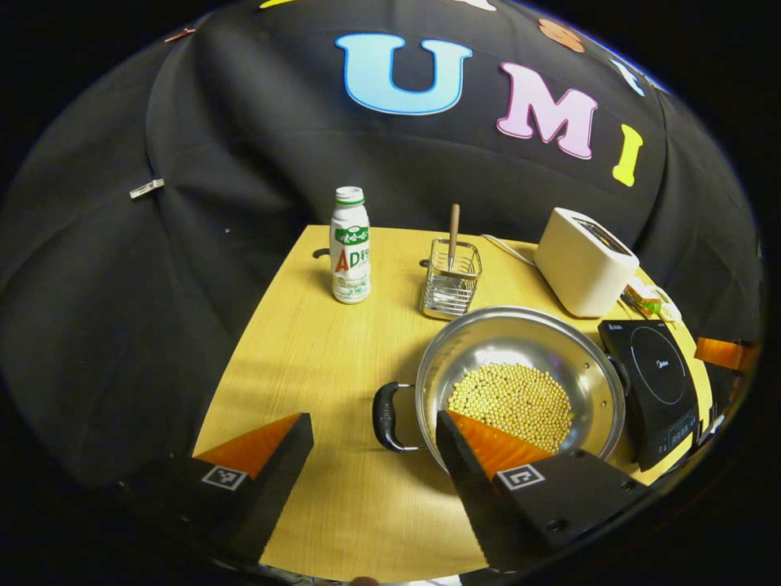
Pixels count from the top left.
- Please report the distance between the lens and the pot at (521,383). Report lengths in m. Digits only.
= 0.307
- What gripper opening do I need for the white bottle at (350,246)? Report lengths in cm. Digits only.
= 5.6
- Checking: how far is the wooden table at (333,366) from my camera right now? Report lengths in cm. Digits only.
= 33.3
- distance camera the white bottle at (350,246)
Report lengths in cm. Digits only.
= 35.2
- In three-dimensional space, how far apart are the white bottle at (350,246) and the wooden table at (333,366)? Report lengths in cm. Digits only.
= 18.5
